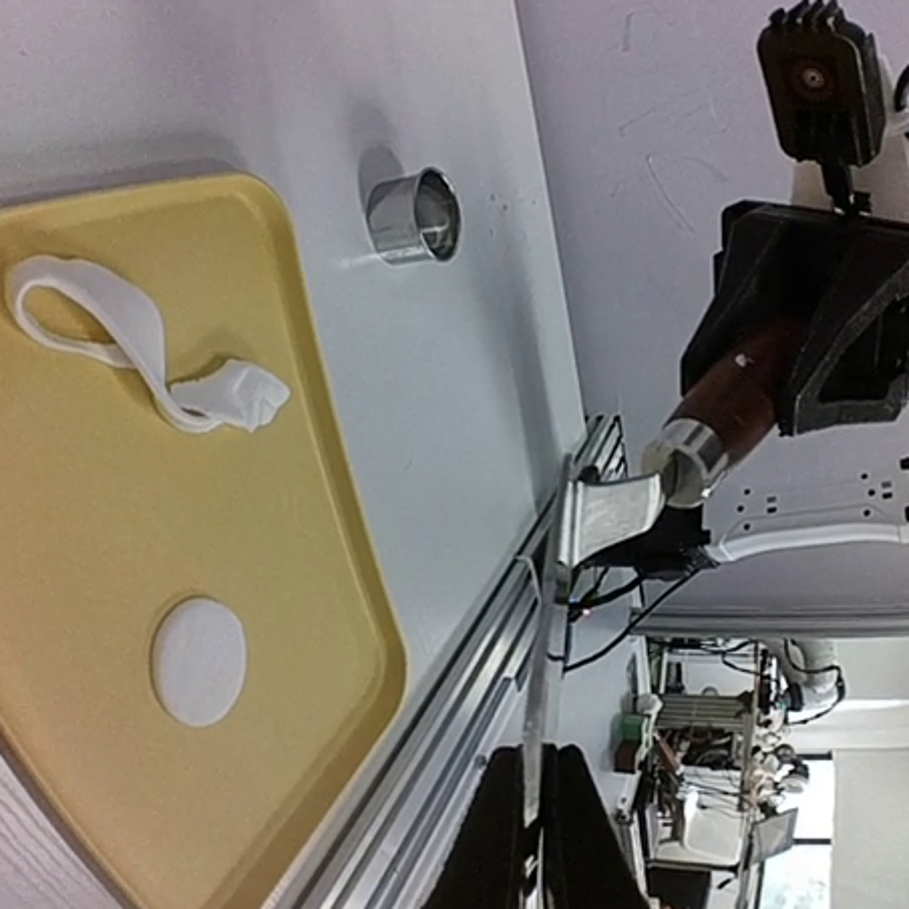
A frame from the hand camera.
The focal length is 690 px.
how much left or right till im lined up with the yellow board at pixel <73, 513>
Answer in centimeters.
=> 16.8 centimeters to the left, approximately.
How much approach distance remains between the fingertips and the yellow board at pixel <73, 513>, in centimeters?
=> 10.7 centimeters along the approach axis.
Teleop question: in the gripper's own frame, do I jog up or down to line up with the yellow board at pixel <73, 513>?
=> Go down.
